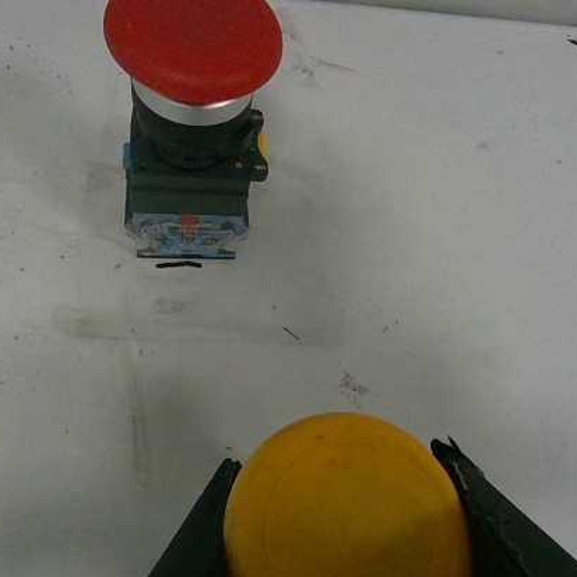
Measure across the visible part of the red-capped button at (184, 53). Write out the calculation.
Physical size ≈ 3.6 cm
Edges: (112, 53), (281, 53)
Apparent size = 281 − 112 = 169 px
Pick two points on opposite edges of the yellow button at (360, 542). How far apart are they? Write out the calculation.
Physical size ≈ 3.5 cm
Edges: (225, 542), (468, 542)
Apparent size = 468 − 225 = 243 px
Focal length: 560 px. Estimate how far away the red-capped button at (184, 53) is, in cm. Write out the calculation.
Distance = focal length × physical size / apparent size = 560 × 3.6 / 169 = 11.9 cm
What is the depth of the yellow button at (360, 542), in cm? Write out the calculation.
Distance = focal length × physical size / apparent size = 560 × 3.5 / 243 = 8.1 cm
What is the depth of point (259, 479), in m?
0.080
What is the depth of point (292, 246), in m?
0.192
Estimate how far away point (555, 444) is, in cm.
18.2
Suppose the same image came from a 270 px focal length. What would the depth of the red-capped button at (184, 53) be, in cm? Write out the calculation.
Distance = focal length × physical size / apparent size = 270 × 3.6 / 169 = 5.8 cm
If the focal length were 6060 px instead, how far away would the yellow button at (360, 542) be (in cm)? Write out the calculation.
Distance = focal length × physical size / apparent size = 6060 × 3.5 / 243 = 87.3 cm
